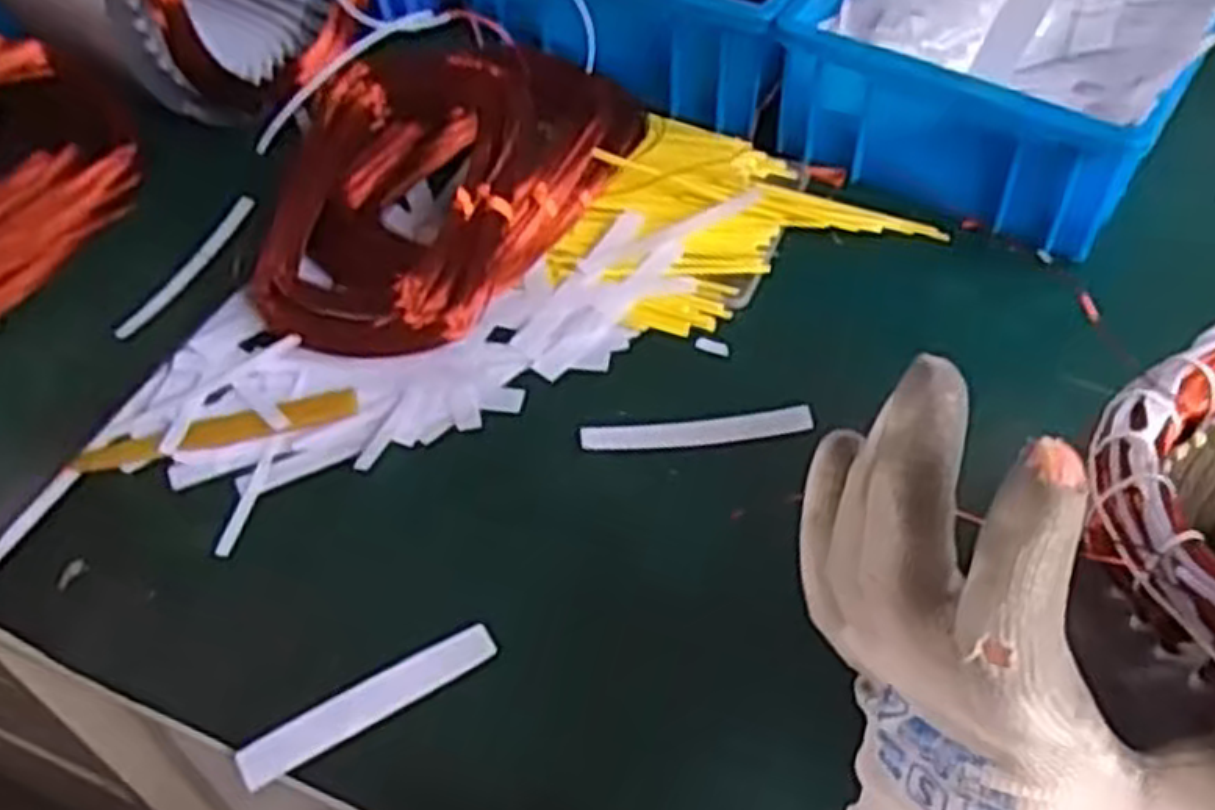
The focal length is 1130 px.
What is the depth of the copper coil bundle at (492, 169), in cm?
58.6
